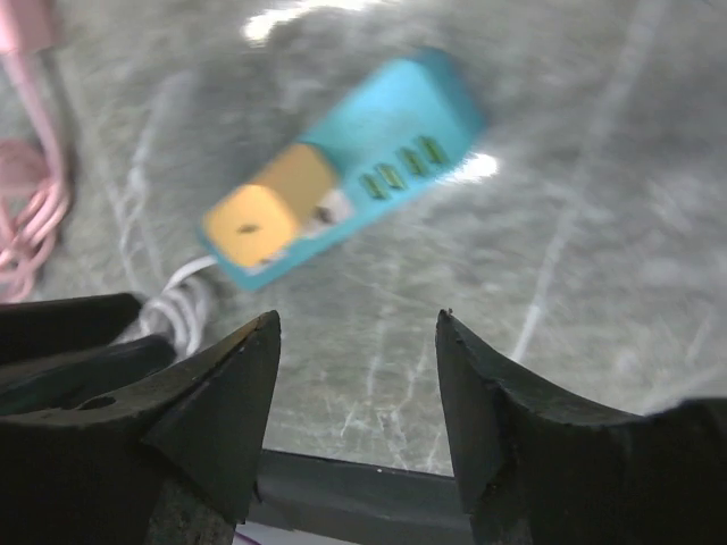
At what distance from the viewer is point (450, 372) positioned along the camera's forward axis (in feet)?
0.396

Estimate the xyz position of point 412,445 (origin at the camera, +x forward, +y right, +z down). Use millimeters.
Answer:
(333, 31, 131)

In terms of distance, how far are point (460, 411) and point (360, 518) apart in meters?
0.362

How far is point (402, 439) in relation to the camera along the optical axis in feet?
1.095

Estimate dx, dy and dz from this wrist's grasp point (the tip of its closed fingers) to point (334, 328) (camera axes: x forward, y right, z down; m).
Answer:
(0.147, -0.019, 0.020)

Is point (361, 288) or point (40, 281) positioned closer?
point (361, 288)

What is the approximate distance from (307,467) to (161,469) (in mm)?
363

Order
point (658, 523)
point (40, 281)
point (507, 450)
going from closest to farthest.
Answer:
1. point (658, 523)
2. point (507, 450)
3. point (40, 281)

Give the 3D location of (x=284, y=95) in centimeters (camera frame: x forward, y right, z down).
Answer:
(22.2, -4.3, -8.7)

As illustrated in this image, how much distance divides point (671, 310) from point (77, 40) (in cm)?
34.3

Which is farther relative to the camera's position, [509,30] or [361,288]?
[361,288]

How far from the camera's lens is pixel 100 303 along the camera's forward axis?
0.208 meters

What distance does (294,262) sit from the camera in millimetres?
237

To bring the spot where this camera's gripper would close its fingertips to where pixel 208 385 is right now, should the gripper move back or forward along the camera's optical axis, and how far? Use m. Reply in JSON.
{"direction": "back", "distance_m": 0.061}

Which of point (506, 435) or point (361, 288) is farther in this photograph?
point (361, 288)

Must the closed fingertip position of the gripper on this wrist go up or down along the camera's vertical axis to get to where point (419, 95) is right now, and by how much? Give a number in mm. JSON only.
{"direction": "up", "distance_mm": 85}

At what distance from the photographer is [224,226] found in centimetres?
18.0

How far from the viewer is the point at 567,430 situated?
0.164ft

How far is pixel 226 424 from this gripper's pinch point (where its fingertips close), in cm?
6.0

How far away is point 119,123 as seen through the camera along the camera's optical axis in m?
0.268

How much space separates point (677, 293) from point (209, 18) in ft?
0.846

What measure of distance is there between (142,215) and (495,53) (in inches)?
9.70

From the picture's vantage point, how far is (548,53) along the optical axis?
0.572 feet

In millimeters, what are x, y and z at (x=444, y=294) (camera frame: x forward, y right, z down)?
(251, 41, 14)

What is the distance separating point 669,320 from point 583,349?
4.3 cm

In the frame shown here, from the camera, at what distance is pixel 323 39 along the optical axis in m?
0.201

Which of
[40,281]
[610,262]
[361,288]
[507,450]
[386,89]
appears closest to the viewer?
[507,450]
